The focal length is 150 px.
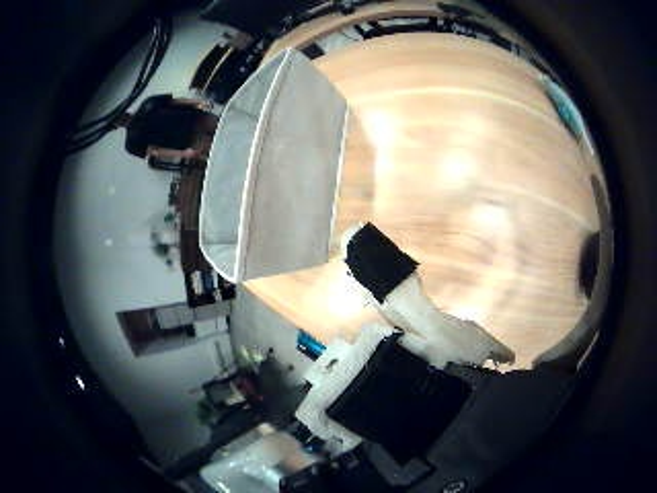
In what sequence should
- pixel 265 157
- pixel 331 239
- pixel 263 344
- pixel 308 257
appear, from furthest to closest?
pixel 263 344 → pixel 331 239 → pixel 308 257 → pixel 265 157

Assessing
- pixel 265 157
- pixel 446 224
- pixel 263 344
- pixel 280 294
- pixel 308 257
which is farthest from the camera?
pixel 263 344

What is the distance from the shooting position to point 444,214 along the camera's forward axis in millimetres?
167

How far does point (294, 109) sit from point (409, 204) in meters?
0.193

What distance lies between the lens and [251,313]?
2039 millimetres

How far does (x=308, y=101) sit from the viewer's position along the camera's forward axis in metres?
0.162

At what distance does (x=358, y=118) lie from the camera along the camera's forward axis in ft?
0.749

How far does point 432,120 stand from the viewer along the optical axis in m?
0.159

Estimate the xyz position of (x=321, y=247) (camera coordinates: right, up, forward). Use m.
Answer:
(-0.009, -0.008, 0.247)

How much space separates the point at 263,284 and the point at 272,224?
0.301 meters

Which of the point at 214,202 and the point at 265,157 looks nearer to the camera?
the point at 265,157

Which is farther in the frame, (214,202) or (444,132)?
(214,202)

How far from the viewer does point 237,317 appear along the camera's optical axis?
2408 millimetres

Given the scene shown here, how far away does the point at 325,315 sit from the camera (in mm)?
285

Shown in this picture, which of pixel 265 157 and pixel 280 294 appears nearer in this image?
pixel 265 157

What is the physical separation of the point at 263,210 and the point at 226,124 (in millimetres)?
298

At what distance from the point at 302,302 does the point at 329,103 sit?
0.378m

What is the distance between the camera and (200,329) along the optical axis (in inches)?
82.57

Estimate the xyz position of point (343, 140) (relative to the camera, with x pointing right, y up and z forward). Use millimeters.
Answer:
(29, 181, 243)

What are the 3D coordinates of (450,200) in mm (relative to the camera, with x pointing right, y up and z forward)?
(158, 54, 161)

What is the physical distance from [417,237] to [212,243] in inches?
15.28

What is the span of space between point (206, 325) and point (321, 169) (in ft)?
11.362

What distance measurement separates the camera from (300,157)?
176 mm
